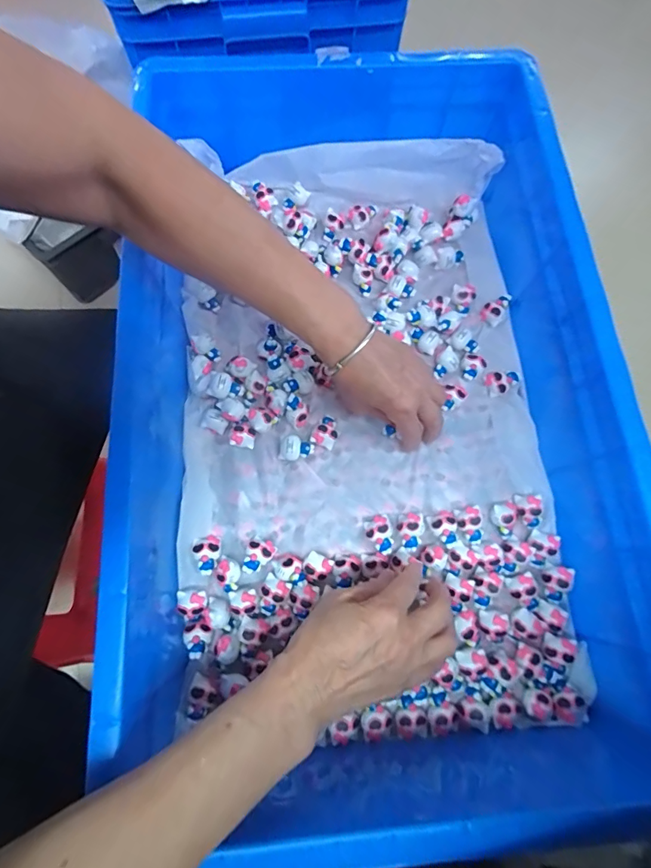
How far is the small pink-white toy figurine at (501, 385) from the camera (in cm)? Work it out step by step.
Edge pixels: (483, 384), (520, 384)
Physical size ≈ 3.9 cm
Size in the image = 520 - 483 = 37 px
Focal length ≈ 420 px
Depth = focal length × physical size / size in the image = 420 × 3.9 / 37 = 44.3 cm
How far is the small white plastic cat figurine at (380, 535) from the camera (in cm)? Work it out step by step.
Edge pixels: (382, 515), (382, 554)
Physical size ≈ 3.7 cm
Size in the image = 554 - 515 = 39 px
Depth = focal length × physical size / size in the image = 420 × 3.7 / 39 = 39.8 cm
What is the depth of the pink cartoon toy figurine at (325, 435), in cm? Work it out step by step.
Edge pixels: (331, 417), (316, 447)
Physical size ≈ 3.4 cm
Size in the image = √((331 - 316)² + (447 - 417)²) = 34 px
Depth = focal length × physical size / size in the image = 420 × 3.4 / 34 = 42.0 cm
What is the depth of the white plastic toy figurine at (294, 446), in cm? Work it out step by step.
Edge pixels: (279, 448), (314, 448)
Physical size ≈ 3.5 cm
Size in the image = 314 - 279 = 35 px
Depth = focal length × physical size / size in the image = 420 × 3.5 / 35 = 42.0 cm
